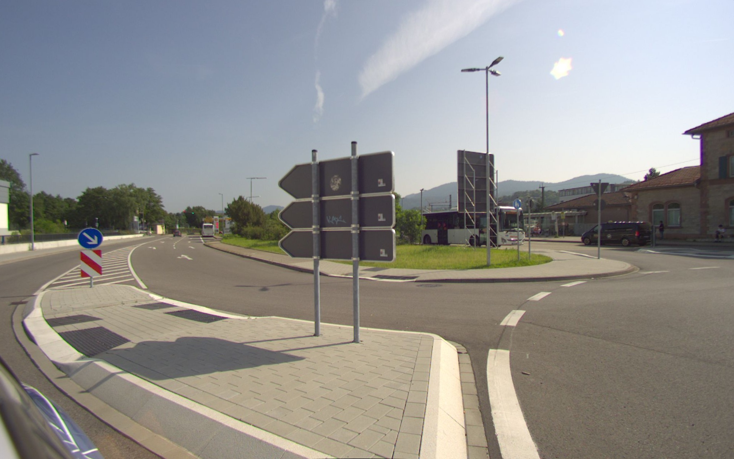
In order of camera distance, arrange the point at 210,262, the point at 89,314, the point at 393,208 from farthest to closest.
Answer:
1. the point at 210,262
2. the point at 89,314
3. the point at 393,208

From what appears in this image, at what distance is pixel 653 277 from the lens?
42.7 feet

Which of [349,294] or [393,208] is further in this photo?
[349,294]

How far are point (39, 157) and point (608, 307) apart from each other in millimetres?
42021

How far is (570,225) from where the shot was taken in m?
47.8

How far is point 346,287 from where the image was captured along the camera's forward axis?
12.3 meters

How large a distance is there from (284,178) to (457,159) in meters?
18.5

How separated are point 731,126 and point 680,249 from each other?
11.7m

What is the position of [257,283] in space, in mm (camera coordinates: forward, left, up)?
(13908, 3799, -1964)

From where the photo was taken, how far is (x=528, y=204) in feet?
54.6

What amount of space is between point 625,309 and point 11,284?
1935cm

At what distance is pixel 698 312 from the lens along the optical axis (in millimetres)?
7397

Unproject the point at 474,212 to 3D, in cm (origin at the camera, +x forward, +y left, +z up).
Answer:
(2195, -653, 87)

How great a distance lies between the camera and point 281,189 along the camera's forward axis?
5.74 meters

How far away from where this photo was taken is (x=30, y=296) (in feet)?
35.2

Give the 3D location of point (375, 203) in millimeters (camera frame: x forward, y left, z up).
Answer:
(4840, -182, 302)

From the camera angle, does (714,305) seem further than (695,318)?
Yes

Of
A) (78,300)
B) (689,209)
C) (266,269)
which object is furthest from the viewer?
(689,209)

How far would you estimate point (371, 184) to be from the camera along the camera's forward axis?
4820 mm

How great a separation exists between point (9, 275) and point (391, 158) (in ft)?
65.6

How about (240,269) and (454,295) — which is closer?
(454,295)

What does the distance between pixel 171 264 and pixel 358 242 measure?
2102 centimetres

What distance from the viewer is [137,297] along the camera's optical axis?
9.83m
